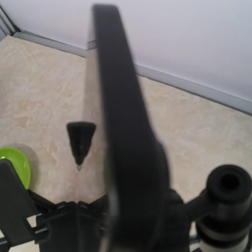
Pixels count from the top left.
pixel (80, 10) distance from viewpoint: 53.8 cm
depth to pixel (29, 116): 55.0 cm
pixel (190, 119) camera range: 44.1 cm
pixel (53, 2) distance from viewpoint: 57.2 cm
pixel (175, 173) distance to camera: 39.7 cm
distance from pixel (175, 173) to pixel (244, 144): 10.8 cm
pixel (36, 58) z distance from camera: 66.1 cm
sensor-to-pixel (244, 144) distance: 39.0 cm
